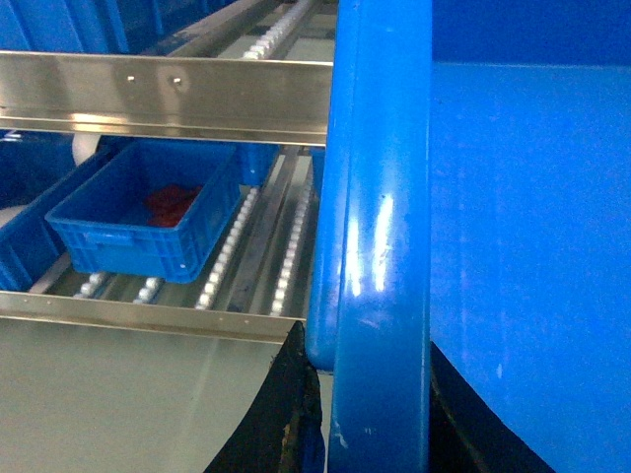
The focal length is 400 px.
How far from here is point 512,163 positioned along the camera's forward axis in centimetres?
24.7

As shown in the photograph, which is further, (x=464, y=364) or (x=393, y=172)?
(x=464, y=364)

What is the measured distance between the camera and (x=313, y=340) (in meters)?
0.075

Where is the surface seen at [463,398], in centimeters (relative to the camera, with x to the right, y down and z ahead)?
(2.5, 2.8, 7.1)

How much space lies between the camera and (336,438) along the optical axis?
62mm

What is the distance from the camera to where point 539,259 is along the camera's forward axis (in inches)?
9.17

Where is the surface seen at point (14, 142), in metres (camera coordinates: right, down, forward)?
(-0.878, -0.295, 1.118)

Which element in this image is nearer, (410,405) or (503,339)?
(410,405)

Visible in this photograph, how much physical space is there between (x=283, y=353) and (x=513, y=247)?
0.193 m

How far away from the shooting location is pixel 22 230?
2.865 ft

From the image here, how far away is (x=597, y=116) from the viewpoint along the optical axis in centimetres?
25.6

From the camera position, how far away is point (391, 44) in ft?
0.262

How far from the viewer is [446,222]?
0.756 feet

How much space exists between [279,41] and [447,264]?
0.500m

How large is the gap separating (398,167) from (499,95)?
0.233 metres

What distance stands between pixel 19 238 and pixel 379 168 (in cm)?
104.9

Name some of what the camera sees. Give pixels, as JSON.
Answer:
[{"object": "smaller blue box", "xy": [139, 222]}]

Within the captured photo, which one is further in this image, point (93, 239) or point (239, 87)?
point (93, 239)
